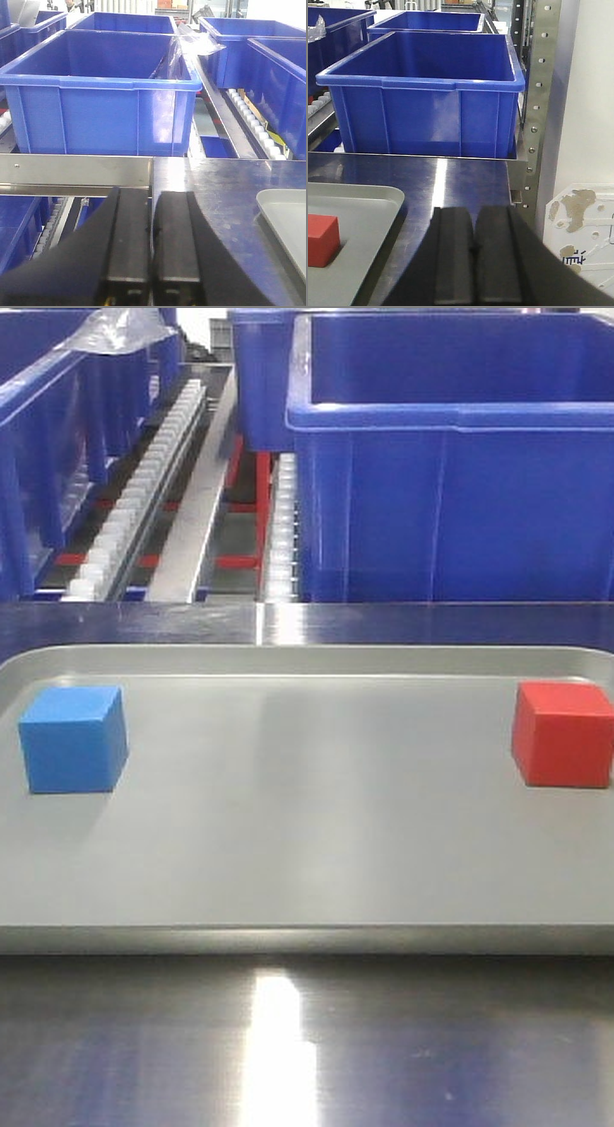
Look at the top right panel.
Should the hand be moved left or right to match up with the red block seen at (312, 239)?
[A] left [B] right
[A] left
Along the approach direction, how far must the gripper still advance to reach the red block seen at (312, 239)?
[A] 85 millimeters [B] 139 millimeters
[B] 139 millimeters
